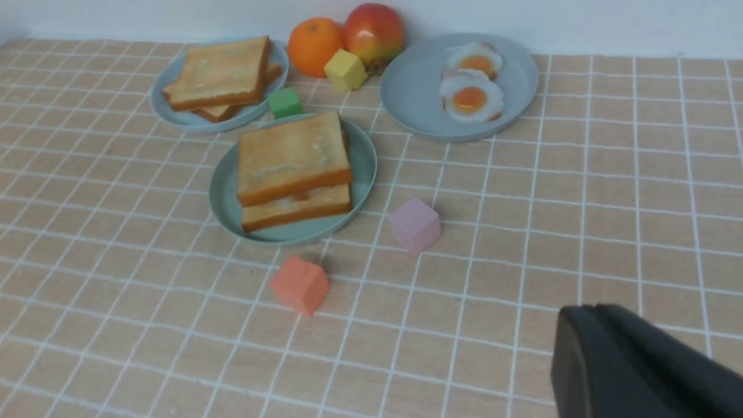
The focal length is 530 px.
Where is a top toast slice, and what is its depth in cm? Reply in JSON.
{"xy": [292, 160], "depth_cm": 54.9}
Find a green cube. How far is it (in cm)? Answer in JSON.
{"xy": [285, 103], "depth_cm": 63.3}
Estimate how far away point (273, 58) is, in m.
0.735
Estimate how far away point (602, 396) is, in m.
0.084
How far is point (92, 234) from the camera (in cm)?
60.6
